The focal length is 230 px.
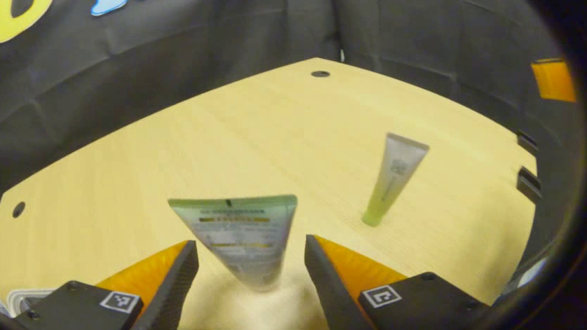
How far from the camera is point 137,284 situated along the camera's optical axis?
72 millimetres

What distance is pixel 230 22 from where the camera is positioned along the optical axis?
668mm

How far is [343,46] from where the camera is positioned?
0.94 meters

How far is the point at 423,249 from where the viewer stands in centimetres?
21.4

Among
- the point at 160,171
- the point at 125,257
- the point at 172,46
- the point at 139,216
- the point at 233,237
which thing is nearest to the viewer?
the point at 233,237

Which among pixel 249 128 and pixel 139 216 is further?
pixel 249 128

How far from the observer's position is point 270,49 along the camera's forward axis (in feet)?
2.70

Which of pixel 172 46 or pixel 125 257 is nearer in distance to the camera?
pixel 125 257

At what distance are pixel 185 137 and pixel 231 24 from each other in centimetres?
61.1

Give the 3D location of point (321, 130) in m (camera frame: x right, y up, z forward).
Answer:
(0.054, 0.071, 0.409)

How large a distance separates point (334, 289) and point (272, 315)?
135 millimetres

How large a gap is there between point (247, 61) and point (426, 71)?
0.74 meters

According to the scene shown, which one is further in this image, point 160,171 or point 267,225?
point 160,171

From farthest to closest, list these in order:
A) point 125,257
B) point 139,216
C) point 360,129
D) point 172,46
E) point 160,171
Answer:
point 172,46
point 360,129
point 160,171
point 139,216
point 125,257

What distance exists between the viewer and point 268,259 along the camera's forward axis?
124mm

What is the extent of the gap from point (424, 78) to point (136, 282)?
1029 millimetres

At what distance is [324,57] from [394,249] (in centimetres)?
103.7

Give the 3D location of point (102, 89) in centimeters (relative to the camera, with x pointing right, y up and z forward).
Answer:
(-64.0, 29.0, 51.5)

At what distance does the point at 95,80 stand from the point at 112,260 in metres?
0.70

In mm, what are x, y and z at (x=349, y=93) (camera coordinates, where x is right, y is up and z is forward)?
(149, 201, 536)

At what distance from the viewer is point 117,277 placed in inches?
2.86

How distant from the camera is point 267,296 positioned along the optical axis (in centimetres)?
18.9

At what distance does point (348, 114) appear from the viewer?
45.2 cm
